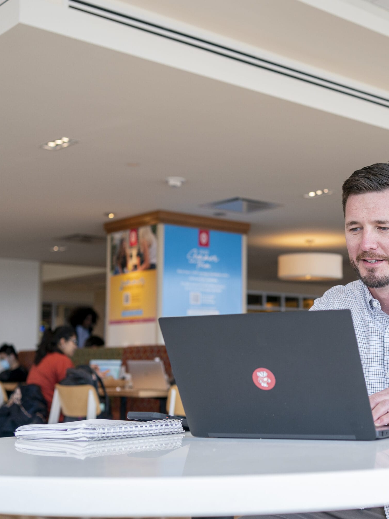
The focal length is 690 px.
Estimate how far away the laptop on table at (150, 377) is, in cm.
631.2
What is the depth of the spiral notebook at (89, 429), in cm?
128.8
